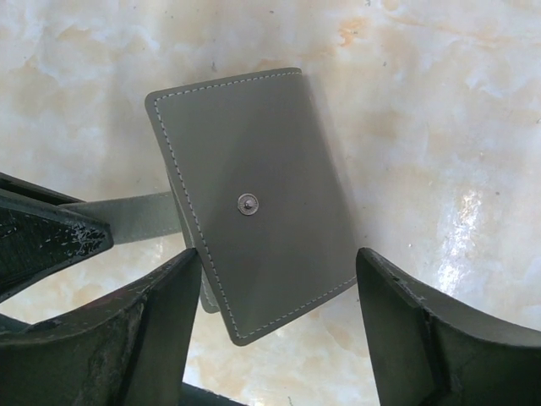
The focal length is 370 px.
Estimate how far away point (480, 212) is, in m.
0.17
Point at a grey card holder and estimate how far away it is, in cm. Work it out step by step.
Location: (257, 189)
Edges: (221, 79), (296, 317)
Apparent size = √((296 − 221)² + (317 − 79)²) = 250 px
Physical size ≈ 10.4 cm
Depth = focal length × physical size ÷ apparent size = 370 × 10.4 ÷ 250 = 15.4 cm
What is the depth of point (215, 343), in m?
0.21
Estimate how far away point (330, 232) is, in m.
0.17
